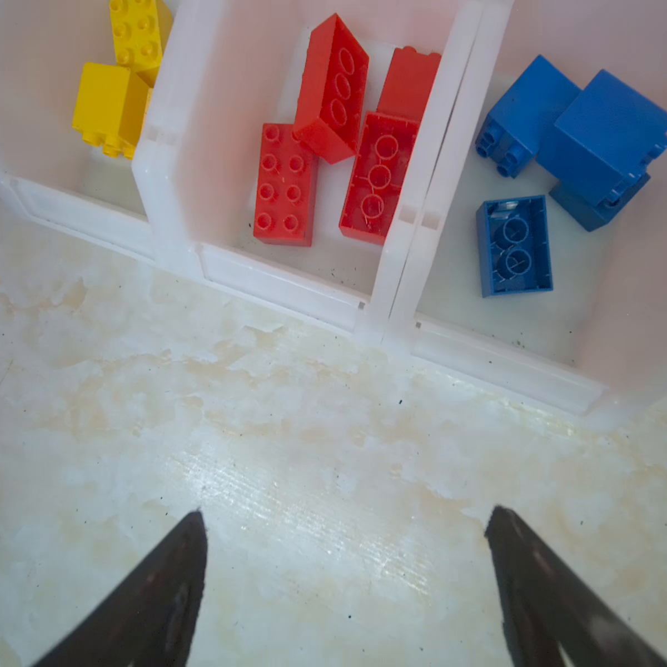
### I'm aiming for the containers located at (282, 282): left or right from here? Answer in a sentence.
Aligning the TCP with the containers requires a shift to the left.

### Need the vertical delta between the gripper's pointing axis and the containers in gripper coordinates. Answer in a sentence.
In the end effector frame, the vertical misalignment between the approach axis and the containers is 0.6 inches up.

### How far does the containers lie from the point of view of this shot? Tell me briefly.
From the lens, the containers are about 7.8 inches away.

